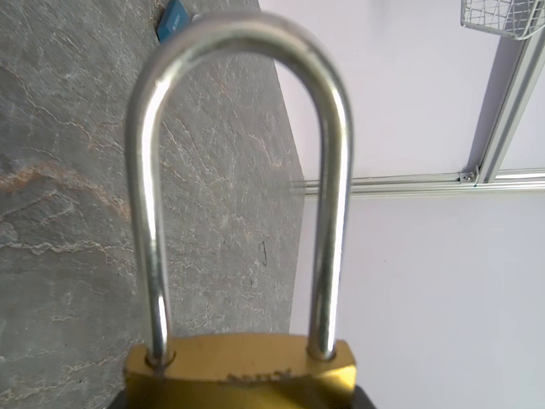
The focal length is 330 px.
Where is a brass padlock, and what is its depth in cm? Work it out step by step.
Location: (237, 401)
Edge pixels: (138, 266), (340, 263)
Size in the image = sqrt((340 - 138)^2 + (266 - 263)^2) = 202 px
Real size ≈ 4.5 cm
Depth = focal length * real size / size in the image = 330 * 4.5 / 202 = 7.4 cm
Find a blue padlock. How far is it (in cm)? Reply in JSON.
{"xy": [176, 13], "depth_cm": 26.5}
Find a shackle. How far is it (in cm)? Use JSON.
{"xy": [247, 31], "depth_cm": 5.7}
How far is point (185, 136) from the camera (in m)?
0.30
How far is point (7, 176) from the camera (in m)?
0.16
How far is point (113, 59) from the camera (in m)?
0.22
